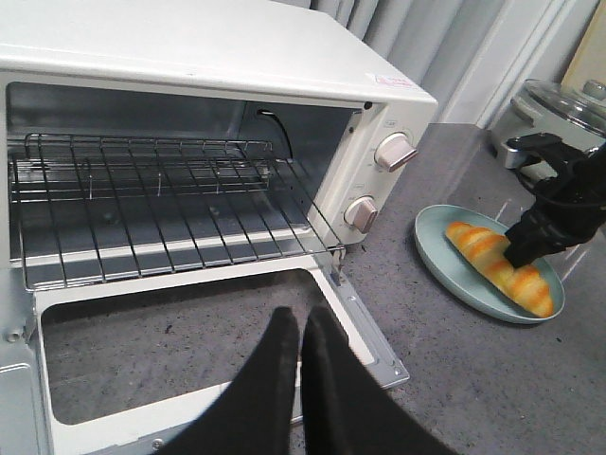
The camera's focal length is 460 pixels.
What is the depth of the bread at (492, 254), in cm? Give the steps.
Real size ≈ 15.0 cm
Edge pixels: (460, 222), (551, 314)
Size in the image = √((551 - 460)² + (314 - 222)²) = 129 px
Depth = focal length · real size / size in the image = 460 · 15.0 / 129 = 53.5 cm
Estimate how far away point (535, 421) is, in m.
0.417
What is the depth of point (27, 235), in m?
0.357
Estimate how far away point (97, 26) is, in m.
0.298
